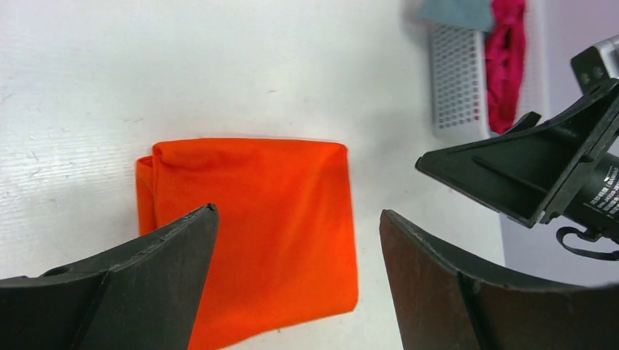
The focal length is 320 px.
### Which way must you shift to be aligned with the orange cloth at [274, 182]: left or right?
left

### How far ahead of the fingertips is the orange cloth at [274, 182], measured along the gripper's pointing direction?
~13.6cm

